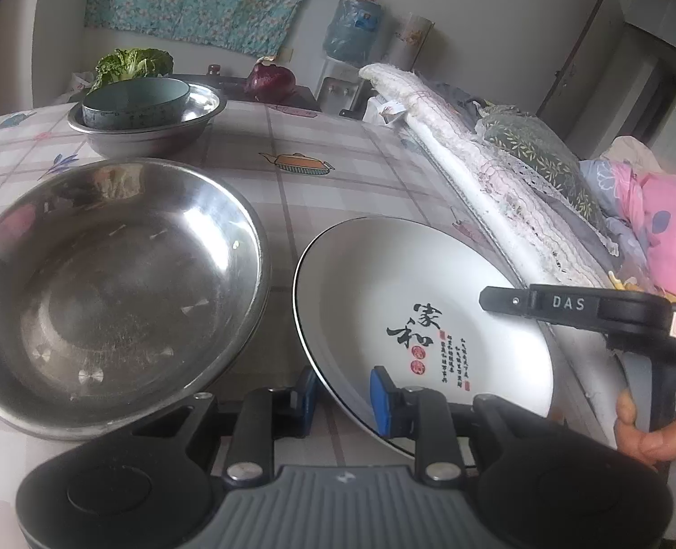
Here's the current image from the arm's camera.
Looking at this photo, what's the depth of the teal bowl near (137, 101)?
27.5 cm
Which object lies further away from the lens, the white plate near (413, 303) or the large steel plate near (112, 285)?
the white plate
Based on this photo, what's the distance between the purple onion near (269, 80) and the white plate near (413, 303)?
50.6 cm
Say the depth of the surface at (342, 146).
40.0 cm
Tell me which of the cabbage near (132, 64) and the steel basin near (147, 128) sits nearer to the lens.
the steel basin
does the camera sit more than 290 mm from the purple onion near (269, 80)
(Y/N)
Y
